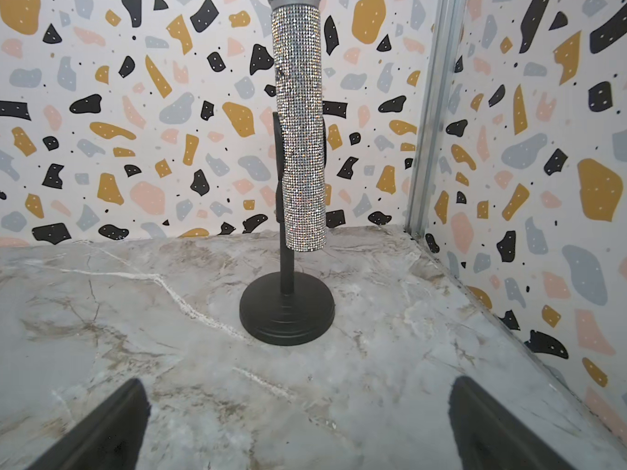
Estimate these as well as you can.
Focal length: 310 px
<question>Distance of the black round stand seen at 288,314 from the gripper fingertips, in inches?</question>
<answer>10.1 in</answer>
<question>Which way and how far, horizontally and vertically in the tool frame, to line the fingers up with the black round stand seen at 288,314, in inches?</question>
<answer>0.4 in to the left; 6.2 in down</answer>
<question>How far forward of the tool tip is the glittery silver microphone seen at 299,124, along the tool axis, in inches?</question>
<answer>7.7 in</answer>
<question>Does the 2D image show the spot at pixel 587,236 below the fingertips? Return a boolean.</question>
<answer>false</answer>
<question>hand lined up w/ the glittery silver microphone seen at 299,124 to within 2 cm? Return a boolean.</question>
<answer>false</answer>
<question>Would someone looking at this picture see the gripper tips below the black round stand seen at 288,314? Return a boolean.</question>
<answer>true</answer>
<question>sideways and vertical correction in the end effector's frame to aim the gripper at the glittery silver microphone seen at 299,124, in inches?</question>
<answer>0.1 in to the right; 1.4 in up</answer>
